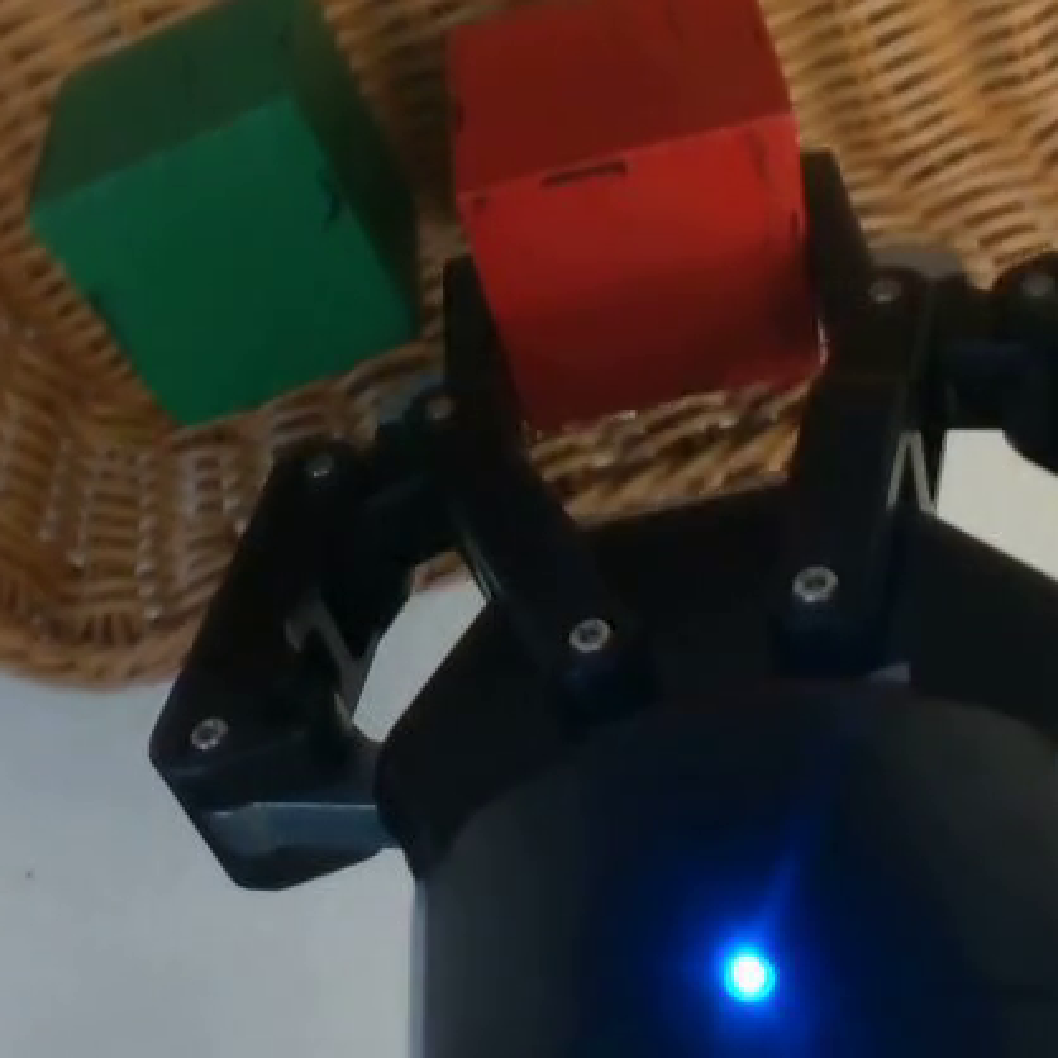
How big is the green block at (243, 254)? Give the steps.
Actual size ≈ 7.0 cm
Opposite edges: (139, 42), (307, 383)
Apparent size = √((307 - 139)² + (383 - 42)²) = 380 px
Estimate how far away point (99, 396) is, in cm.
33.7
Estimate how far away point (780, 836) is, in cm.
10.9
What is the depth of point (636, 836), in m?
0.11
